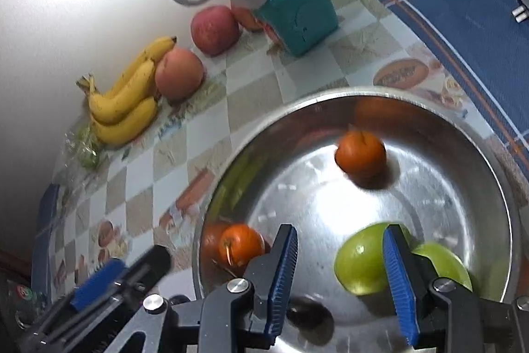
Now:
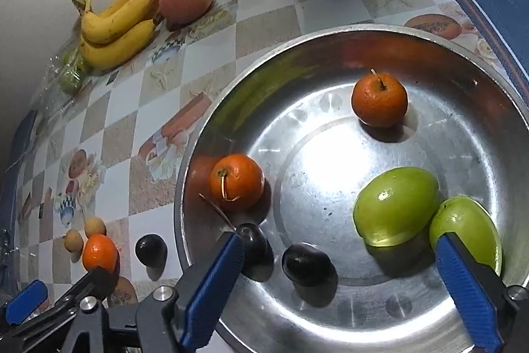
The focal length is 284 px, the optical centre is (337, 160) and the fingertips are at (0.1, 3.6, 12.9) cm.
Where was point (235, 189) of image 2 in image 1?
[239, 256]
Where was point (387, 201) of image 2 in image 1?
[363, 254]
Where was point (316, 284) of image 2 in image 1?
[315, 327]
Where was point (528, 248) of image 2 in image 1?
[501, 276]
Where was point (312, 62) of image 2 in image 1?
[295, 130]
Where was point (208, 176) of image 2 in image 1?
[217, 245]
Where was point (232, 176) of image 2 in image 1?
[235, 245]
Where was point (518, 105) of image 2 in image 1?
[478, 142]
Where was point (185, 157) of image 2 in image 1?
[197, 229]
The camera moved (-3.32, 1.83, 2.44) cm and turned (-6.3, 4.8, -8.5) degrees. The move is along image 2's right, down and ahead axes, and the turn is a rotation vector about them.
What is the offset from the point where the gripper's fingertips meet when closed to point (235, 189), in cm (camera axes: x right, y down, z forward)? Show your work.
Same point in image 1: (239, 256)
Lens distortion: too large to triangulate
Depth ≈ 16.6 cm
Right of the camera ≈ -6.3 cm
Down from the camera ≈ 1.8 cm
Offset = (right, down, depth) - fingertips = (-6.3, 1.8, 16.6) - (0.1, 3.6, 12.9) = (-6.4, -1.8, 3.7) cm
Between the fingers? no
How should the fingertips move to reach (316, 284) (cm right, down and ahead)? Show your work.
Same point in image 1: (315, 327)
Lens distortion: too large to triangulate
Depth ≈ 15.2 cm
Right of the camera ≈ -1.2 cm
Down from the camera ≈ 7.1 cm
Offset = (right, down, depth) - fingertips = (-1.2, 7.1, 15.2) - (0.1, 3.6, 12.9) = (-1.3, 3.5, 2.3) cm
Between the fingers? no
